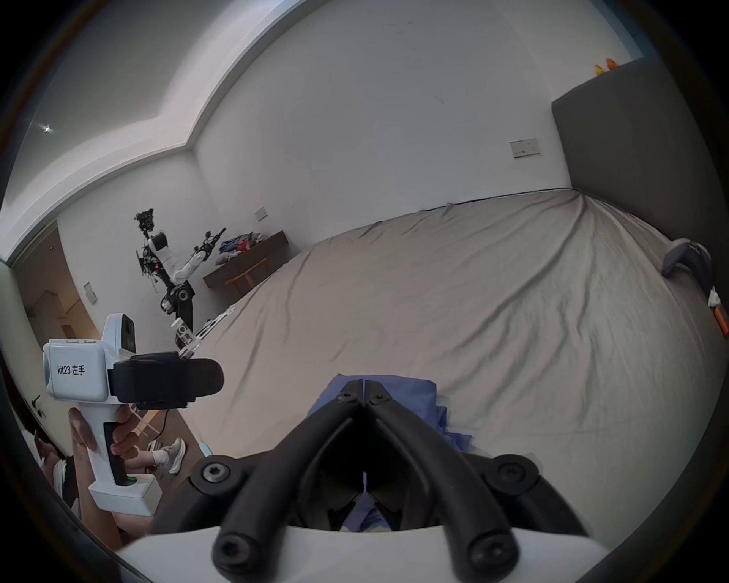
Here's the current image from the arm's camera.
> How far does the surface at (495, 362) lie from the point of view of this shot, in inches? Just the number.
10.1
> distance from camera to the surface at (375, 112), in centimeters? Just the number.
101.4
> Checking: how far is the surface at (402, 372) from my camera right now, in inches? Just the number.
12.6
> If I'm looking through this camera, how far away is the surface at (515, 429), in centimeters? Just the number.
16.9
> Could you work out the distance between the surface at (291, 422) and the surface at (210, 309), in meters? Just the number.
2.327
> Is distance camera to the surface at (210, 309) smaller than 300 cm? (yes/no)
Yes.
